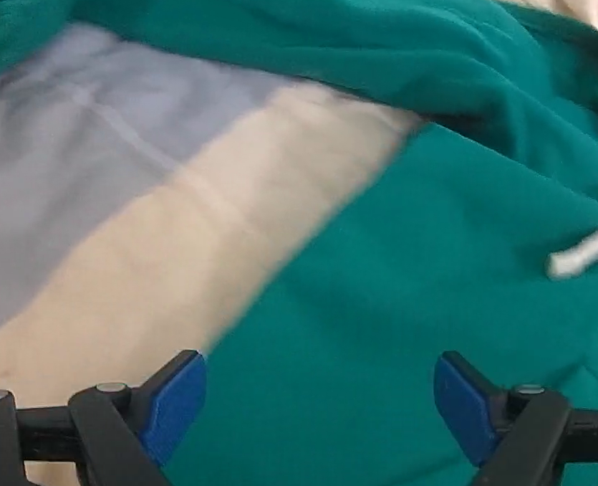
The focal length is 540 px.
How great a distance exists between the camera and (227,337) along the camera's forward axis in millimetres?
210

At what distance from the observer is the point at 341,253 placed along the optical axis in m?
0.239

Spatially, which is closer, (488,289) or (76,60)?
(488,289)

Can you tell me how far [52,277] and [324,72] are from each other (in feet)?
0.692

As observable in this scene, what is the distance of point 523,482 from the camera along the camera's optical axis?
67 millimetres

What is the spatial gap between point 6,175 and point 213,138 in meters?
0.113

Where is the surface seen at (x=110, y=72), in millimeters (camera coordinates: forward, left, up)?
(297, 113, 101)

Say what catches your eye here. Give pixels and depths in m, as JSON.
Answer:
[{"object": "green zip hoodie", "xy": [394, 304], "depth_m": 0.232}]

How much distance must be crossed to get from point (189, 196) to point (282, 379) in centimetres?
10.5

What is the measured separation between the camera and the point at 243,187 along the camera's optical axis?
0.275 meters

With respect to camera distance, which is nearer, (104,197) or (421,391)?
(421,391)

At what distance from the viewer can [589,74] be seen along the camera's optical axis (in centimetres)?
45.7

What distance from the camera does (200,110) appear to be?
0.978 ft

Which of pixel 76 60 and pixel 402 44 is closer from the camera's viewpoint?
pixel 76 60

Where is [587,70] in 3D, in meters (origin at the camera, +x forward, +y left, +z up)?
(0.459, -0.284, 0.171)

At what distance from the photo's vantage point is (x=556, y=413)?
87mm

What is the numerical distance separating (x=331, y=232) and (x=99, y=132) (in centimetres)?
13.3

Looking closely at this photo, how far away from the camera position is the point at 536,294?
0.885 feet
